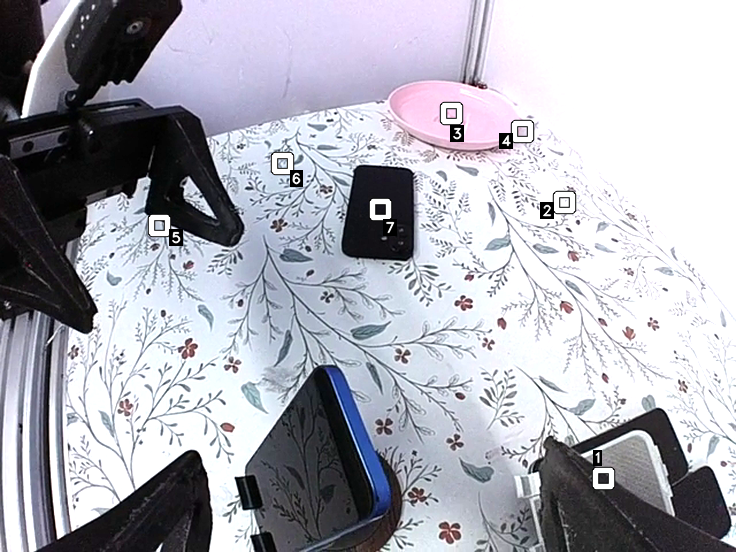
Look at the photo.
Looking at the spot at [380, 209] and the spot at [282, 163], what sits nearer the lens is the spot at [380, 209].
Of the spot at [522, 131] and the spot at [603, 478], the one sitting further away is the spot at [522, 131].
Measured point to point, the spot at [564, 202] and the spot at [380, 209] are 23.7 cm apart.
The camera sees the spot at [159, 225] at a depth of 40.7 cm.
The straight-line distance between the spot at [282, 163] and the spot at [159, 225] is 17.3 cm.
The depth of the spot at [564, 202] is 44.8 cm.
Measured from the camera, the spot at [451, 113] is 57.0 cm away.
